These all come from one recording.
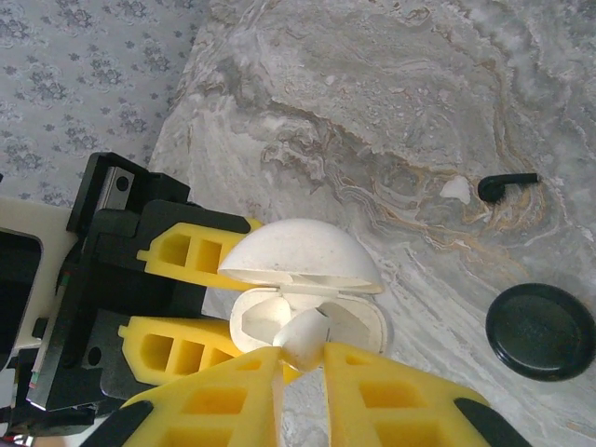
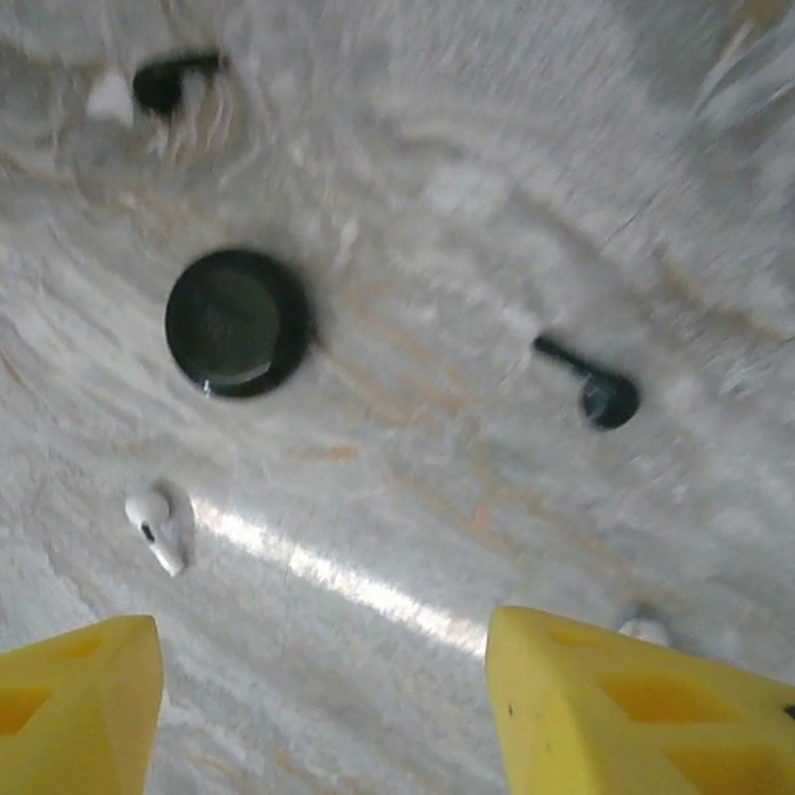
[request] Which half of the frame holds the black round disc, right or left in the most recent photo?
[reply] Left.
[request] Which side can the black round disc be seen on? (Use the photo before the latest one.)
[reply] Right.
